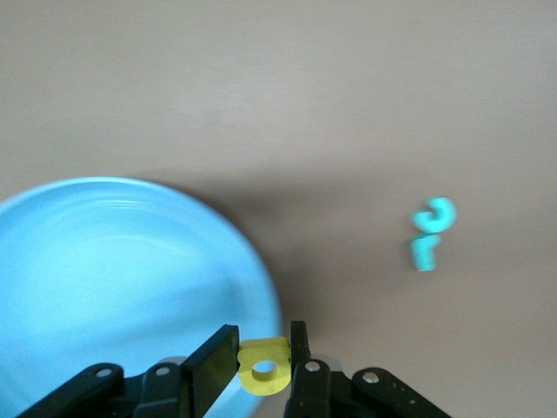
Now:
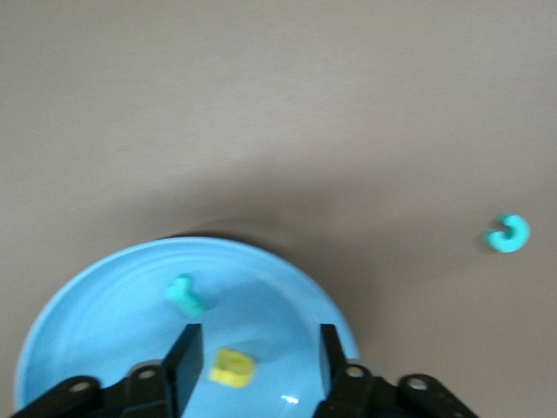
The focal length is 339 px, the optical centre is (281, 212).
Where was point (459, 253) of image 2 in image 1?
[387, 229]
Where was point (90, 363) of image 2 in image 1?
[15, 297]
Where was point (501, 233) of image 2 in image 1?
[428, 214]
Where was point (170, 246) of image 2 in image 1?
[102, 188]
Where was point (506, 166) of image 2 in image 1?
[439, 150]
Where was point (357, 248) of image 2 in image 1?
[290, 213]
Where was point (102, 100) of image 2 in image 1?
[47, 37]
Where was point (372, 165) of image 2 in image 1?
[310, 133]
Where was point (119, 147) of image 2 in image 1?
[63, 87]
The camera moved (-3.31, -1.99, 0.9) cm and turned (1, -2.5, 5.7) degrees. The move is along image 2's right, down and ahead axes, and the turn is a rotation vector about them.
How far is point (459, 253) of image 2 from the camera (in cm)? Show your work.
Match in image 1: (387, 229)
Lens distortion: small
Corrected for the turn = (387, 229) rotated by (-1, 2.5, -5.7) degrees = (405, 224)
Parallax in x = 405 - 459 = -54 px
Pixels from centre = 405 - 281 = 124 px
Depth = (focal length · move right - pixels from centre · move ahead) / parallax = (339 · (-3.31) - 124 · 0.9) / (-54) = (-1122.09 - 111.6) / (-54) = -1233.69 / (-54) = 22.8 cm
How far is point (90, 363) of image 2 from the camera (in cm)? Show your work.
Match in image 1: (15, 297)
Lens distortion: small
Corrected for the turn = (15, 297) rotated by (-1, 2.5, -5.7) degrees = (46, 325)
Parallax in x = 46 - 90 = -44 px
Pixels from centre = 46 - 281 = -235 px
Depth = (focal length · move right - pixels from centre · move ahead) / parallax = (339 · (-3.31) - (-235) · 0.9) / (-44) = (-1122.09 - (-211.5)) / (-44) = -910.59 / (-44) = 20.7 cm
